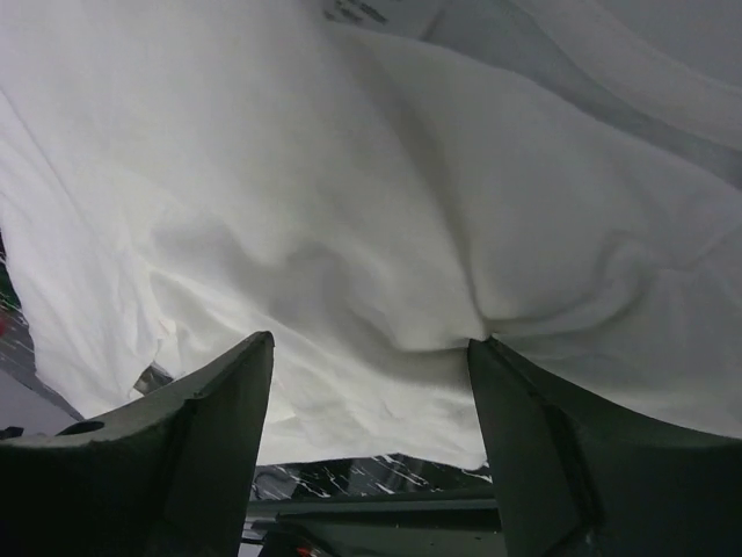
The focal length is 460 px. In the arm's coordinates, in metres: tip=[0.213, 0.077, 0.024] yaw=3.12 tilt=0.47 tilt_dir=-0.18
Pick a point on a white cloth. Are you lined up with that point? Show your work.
White cloth: at (227, 168)
Where the gripper would land: (381, 324)
Error right in the picture ≈ -0.054 m
Error up in the picture ≈ 0.045 m
Picture right, in the arm's axes = (cos(yaw), sin(yaw)) = (cos(3.12), sin(3.12)) = (-1.000, 0.022)
Picture up, in the arm's axes = (-sin(yaw), cos(yaw)) = (-0.022, -1.000)
Move = error right · picture right + error up · picture up = -0.054 · (-1.000, 0.022) + 0.045 · (-0.022, -1.000) = (0.053, -0.046) m
Goal = tip + move = (0.213, 0.077) + (0.053, -0.046) = (0.266, 0.031) m
Distance to move = √(0.053² + (-0.046)²) = 0.070 m
Lined up (within 0.02 m)? 0.070 ≥ 0.02, so no
